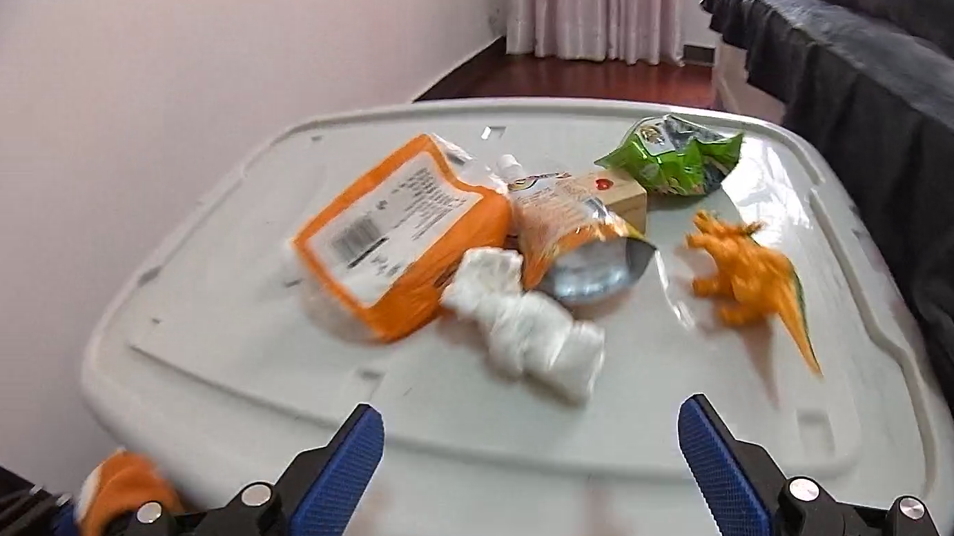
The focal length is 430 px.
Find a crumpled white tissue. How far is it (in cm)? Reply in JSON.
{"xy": [528, 328], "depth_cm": 18.4}
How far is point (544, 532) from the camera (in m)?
0.15
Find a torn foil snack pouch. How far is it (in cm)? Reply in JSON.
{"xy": [583, 252], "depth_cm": 19.6}
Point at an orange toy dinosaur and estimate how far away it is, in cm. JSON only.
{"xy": [749, 272], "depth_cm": 19.4}
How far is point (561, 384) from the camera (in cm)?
18.0
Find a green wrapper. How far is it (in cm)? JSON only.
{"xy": [673, 155], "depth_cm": 26.4}
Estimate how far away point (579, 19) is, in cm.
155.9
